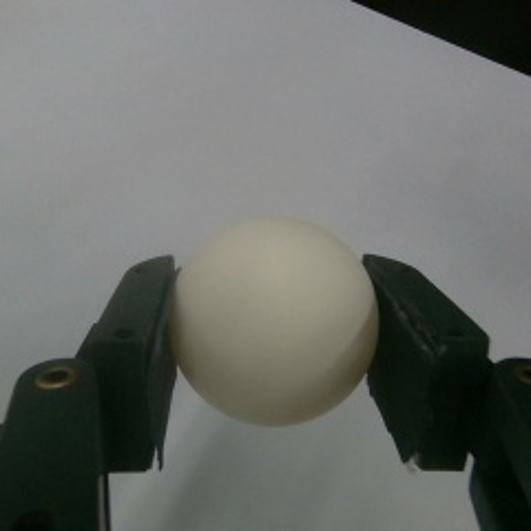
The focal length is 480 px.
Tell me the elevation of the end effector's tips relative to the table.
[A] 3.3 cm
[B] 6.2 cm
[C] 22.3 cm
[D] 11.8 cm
[B] 6.2 cm
